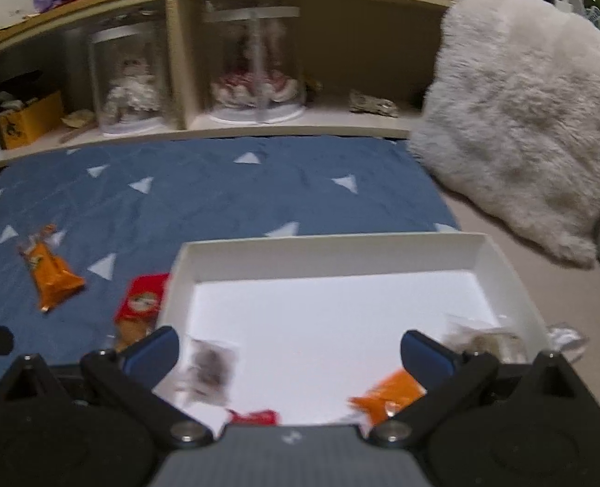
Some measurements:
Is the surface at (277, 384) nearer than 7 in to the camera or not?
no

I'd like to know how much farther the surface at (578, 241) is than the surface at (415, 369) from where the camera is. Measure in inches.
10.8 in

Of the two, the surface at (325, 343) and the surface at (47, 220), which one is farther back?
the surface at (47, 220)

Quick one: depth of the surface at (451, 168) in inches?
19.0 in

does the surface at (86, 150) sit further than 10 in away from the lens
yes

